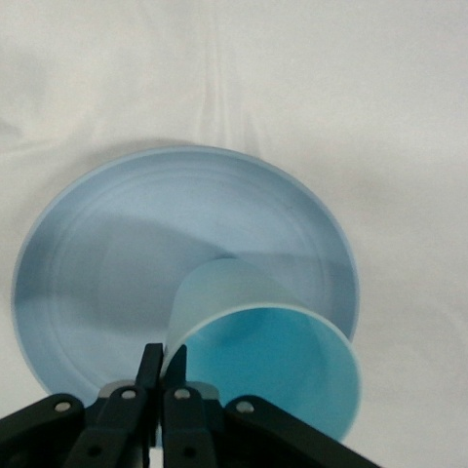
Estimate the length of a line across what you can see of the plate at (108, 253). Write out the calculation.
Actual span ≈ 18.8 cm
Opposite edges: (13, 304), (336, 222)
Span in pixels = √((336 - 13)² + (304 - 222)²) = 333 px
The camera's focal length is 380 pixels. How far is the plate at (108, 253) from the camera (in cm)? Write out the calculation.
Depth = focal length · actual span / span in pixels = 380 · 18.8 / 333 = 21.5 cm
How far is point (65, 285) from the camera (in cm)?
22.6
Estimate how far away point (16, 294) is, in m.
0.209
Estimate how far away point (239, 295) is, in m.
0.153
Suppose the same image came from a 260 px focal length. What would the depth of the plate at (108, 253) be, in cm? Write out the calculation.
Depth = focal length · actual span / span in pixels = 260 · 18.8 / 333 = 14.7 cm
